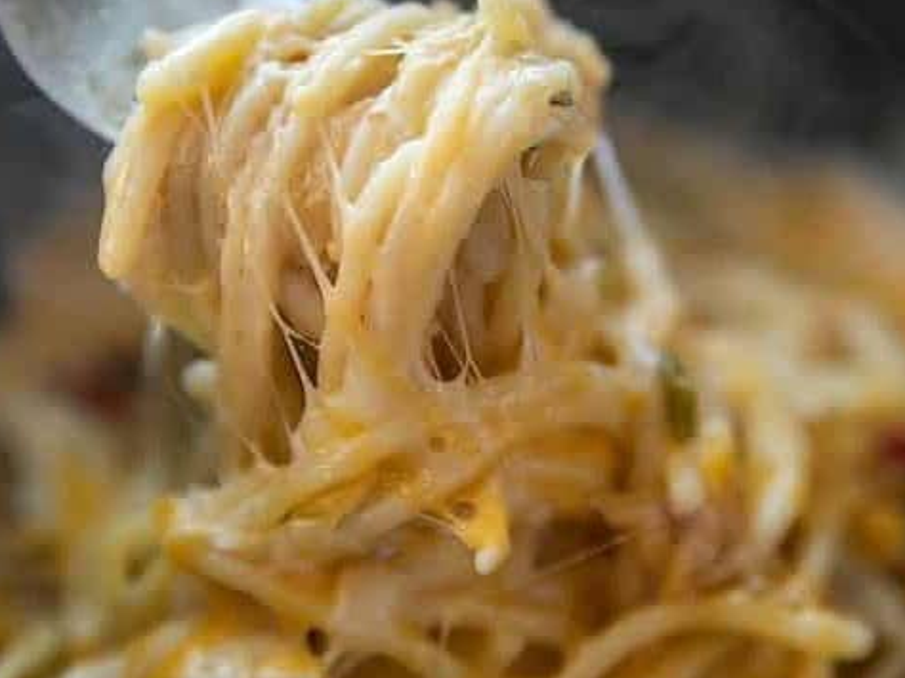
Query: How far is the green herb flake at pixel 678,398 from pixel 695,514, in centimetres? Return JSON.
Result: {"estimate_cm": 1.3}
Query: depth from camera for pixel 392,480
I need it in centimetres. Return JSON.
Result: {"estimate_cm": 31.8}
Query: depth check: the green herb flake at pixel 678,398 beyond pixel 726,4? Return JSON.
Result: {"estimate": false}
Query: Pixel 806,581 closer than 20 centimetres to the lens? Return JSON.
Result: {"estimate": false}
